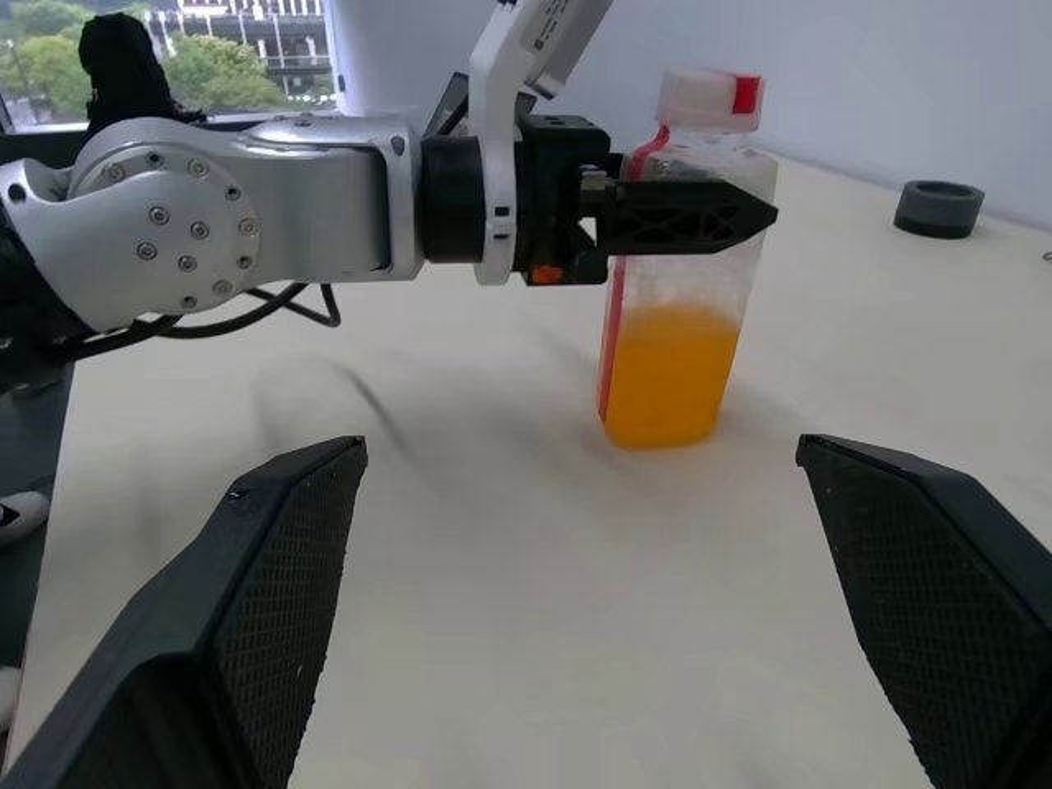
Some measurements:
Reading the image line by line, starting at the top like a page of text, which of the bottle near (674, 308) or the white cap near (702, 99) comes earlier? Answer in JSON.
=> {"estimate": "the white cap"}
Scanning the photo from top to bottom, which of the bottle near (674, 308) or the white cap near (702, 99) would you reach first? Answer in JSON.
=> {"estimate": "the white cap"}
